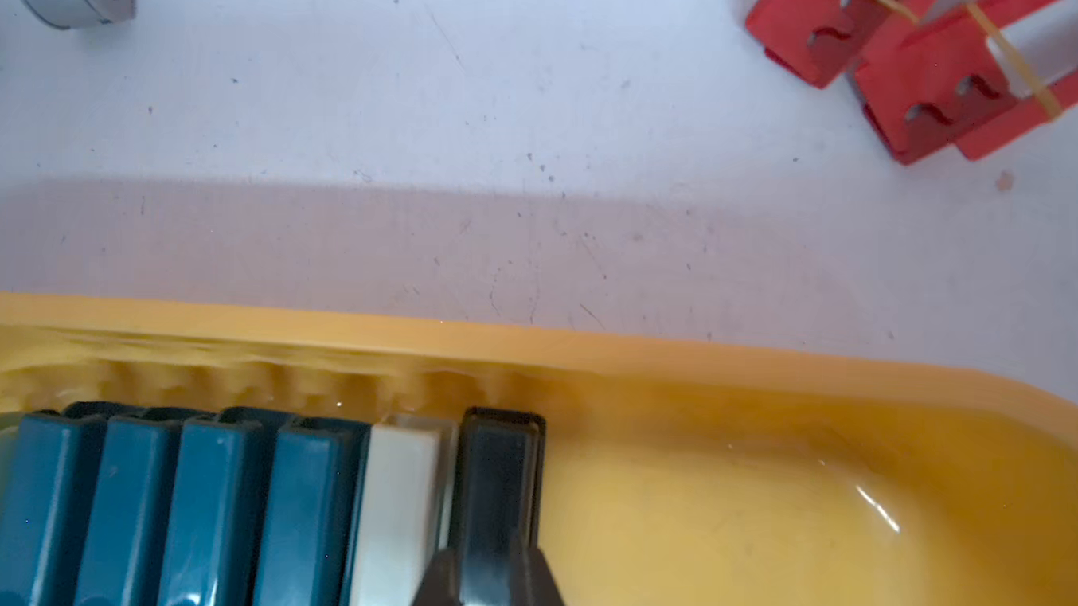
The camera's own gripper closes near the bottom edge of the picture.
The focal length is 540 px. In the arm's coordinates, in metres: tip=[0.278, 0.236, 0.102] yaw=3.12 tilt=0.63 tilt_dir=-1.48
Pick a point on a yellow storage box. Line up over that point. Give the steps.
Yellow storage box: at (911, 394)
Spot straight below the gripper: (532, 503)
Error right in the image ≈ 0.081 m
Error up in the image ≈ 0.031 m
Image right, in the arm's axes = (cos(yaw), sin(yaw)) = (cos(3.12), sin(3.12)) = (-1.000, 0.022)
Image up, in the arm's axes = (-sin(yaw), cos(yaw)) = (-0.022, -1.000)
Move = error right * image right + error up * image up = 0.081 * (-1.000, 0.022) + 0.031 * (-0.022, -1.000) = (-0.082, -0.029) m
Target = tip + move = (0.278, 0.236) + (-0.082, -0.029) = (0.196, 0.207) m
Length of the move = sqrt((-0.082)^2 + (-0.029)^2) = 0.087 m
Lined up before moving (within 0.02 m)? 0.087 >= 0.02, so no
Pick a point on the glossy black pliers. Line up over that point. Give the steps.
Glossy black pliers: at (496, 457)
Spot straight below the gripper: (532, 503)
Error right in the image ≈ -0.010 m
Error up in the image ≈ 0.012 m
Image right, in the arm's axes = (cos(yaw), sin(yaw)) = (cos(3.12), sin(3.12)) = (-1.000, 0.022)
Image up, in the arm's axes = (-sin(yaw), cos(yaw)) = (-0.022, -1.000)
Move = error right * image right + error up * image up = -0.010 * (-1.000, 0.022) + 0.012 * (-0.022, -1.000) = (0.010, -0.012) m
Target = tip + move = (0.278, 0.236) + (0.010, -0.012) = (0.288, 0.224) m
Length of the move = sqrt(0.010^2 + (-0.012)^2) = 0.016 m
Lined up before moving (within 0.02 m)? 0.016 < 0.02, so yes
